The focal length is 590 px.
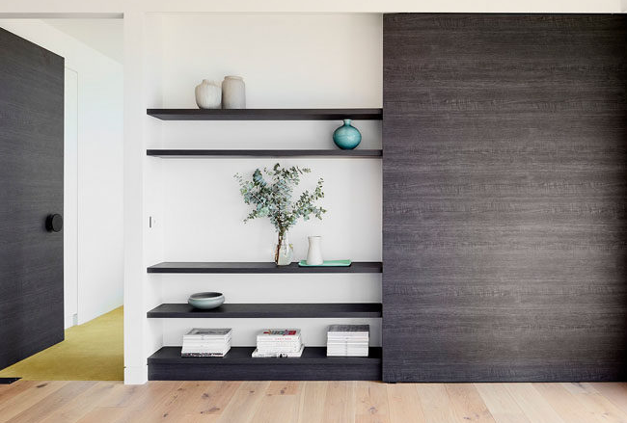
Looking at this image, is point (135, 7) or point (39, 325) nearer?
point (135, 7)

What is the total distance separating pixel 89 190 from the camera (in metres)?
5.39

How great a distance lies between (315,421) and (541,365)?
4.77 feet

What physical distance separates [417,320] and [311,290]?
701 mm

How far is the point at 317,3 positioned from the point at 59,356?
2937mm

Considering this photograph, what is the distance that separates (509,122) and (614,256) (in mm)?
995

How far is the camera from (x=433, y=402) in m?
3.19

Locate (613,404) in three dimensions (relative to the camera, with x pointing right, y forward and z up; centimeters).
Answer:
(157, 316, -101)

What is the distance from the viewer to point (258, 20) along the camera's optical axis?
12.3ft

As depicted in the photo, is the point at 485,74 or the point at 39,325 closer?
the point at 485,74

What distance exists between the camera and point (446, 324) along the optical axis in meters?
3.50

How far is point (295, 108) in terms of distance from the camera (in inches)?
146

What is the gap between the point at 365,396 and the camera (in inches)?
129

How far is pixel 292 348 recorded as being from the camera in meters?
3.57

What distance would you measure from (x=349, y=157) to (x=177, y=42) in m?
1.35

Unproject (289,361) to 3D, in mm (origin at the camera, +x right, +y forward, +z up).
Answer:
(-143, 3545, -902)

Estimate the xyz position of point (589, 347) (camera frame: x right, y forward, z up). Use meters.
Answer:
(1.61, 3.51, -0.79)

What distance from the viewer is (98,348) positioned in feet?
14.1

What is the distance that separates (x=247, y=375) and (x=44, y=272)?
5.60 ft

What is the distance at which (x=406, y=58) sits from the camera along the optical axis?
3.47m
